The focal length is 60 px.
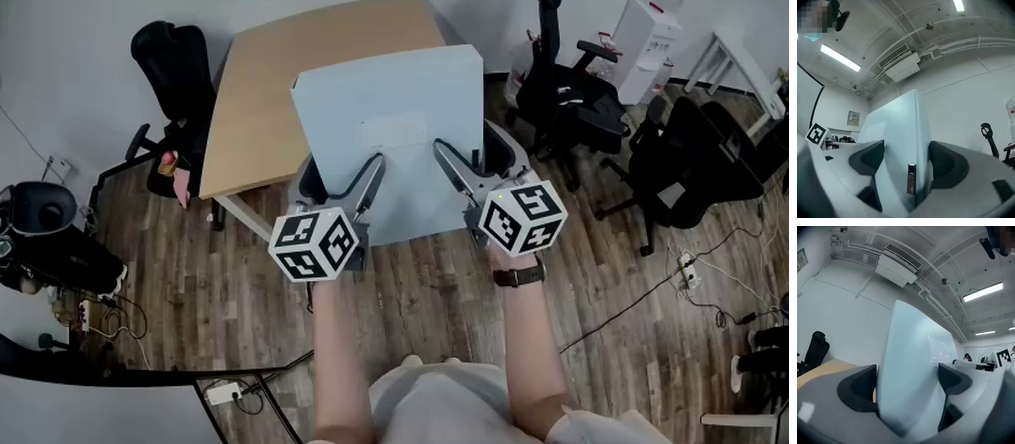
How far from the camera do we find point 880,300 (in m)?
1.391

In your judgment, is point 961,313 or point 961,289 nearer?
point 961,289

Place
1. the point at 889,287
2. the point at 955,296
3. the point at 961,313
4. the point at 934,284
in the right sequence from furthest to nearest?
1. the point at 961,313
2. the point at 955,296
3. the point at 934,284
4. the point at 889,287

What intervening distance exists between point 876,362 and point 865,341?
0.480 metres

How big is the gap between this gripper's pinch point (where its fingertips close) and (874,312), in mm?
1487

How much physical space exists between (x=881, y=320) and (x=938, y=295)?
1.976m

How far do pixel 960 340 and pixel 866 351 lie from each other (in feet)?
19.998

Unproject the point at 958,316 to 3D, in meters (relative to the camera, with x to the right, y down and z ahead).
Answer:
(2.828, -0.990, 2.817)

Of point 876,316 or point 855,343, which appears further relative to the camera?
point 876,316

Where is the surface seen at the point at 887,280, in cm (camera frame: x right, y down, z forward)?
(-58.1, -164.1, 157.2)

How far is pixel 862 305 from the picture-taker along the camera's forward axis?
3.836 feet

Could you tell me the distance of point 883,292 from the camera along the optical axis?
1466mm

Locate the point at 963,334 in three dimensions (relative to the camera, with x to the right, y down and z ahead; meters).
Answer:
(3.575, -0.032, 3.146)

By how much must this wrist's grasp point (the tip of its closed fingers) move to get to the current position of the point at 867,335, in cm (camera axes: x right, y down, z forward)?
(-77.9, -3.0, 107.1)

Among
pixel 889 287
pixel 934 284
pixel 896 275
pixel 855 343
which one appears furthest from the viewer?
pixel 934 284

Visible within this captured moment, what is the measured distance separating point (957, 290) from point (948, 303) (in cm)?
71.1

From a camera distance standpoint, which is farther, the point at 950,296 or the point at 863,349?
the point at 950,296

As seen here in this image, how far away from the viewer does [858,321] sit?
1.107 meters

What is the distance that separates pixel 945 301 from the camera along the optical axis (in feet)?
6.728

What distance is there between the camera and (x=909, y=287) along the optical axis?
6.577 ft

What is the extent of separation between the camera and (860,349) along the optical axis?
1083 mm

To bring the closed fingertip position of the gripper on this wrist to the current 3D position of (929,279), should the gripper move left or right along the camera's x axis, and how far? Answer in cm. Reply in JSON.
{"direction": "right", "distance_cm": 80.2}

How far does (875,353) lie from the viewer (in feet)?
4.002

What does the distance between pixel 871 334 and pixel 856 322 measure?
377mm

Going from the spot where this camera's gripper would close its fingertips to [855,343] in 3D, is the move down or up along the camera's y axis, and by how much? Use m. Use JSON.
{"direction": "down", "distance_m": 0.105}

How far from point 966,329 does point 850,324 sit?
6.088m

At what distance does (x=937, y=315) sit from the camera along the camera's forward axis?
8.728ft
